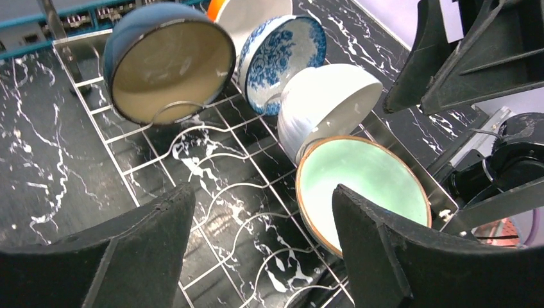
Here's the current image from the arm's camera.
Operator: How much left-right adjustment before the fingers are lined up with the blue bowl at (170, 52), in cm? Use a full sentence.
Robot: The sideways correction needed to align the end effector with the blue bowl at (170, 52) is 10.0 centimeters left.
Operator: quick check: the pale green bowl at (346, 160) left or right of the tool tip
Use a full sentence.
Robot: Aligning the TCP with the pale green bowl at (346, 160) requires a shift to the right.
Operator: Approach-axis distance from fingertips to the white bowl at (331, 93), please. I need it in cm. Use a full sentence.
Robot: The gripper's remaining advance to be level with the white bowl at (331, 93) is 11.4 centimeters.
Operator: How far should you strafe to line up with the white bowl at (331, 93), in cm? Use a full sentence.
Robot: With respect to the gripper tips, the lateral displacement of the white bowl at (331, 93) is 5.8 centimeters right.
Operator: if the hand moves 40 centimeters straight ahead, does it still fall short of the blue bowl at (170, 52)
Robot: no
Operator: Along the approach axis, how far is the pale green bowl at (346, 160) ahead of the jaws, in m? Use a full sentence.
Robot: The gripper's remaining advance to be level with the pale green bowl at (346, 160) is 0.086 meters.
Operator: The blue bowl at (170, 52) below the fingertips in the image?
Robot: No.
